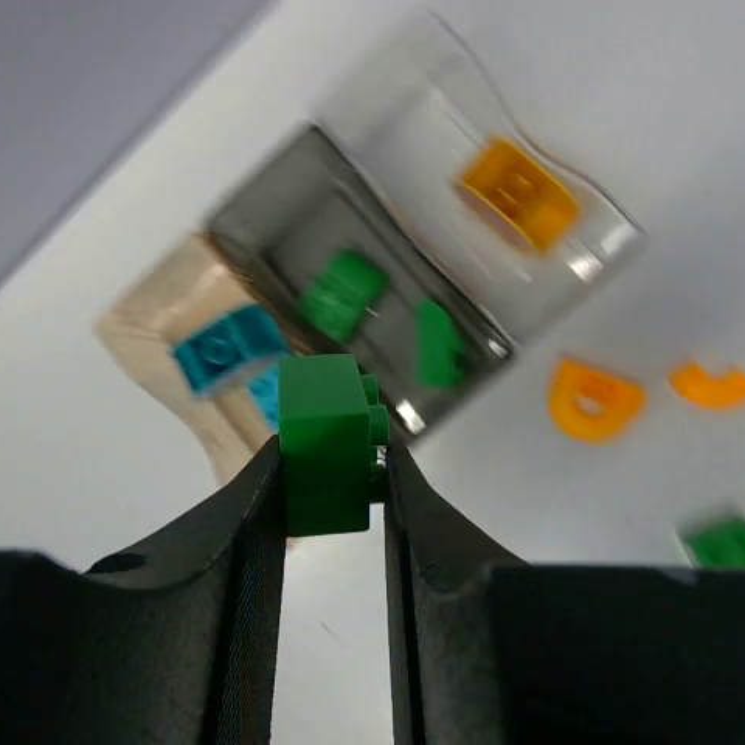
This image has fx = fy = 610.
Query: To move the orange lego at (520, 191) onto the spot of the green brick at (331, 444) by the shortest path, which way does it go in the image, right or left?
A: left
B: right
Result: A
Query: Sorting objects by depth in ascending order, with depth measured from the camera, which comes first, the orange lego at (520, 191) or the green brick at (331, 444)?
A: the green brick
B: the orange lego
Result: A
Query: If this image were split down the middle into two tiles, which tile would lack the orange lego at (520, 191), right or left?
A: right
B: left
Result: B
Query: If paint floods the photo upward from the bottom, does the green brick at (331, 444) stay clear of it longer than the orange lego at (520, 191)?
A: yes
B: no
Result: B
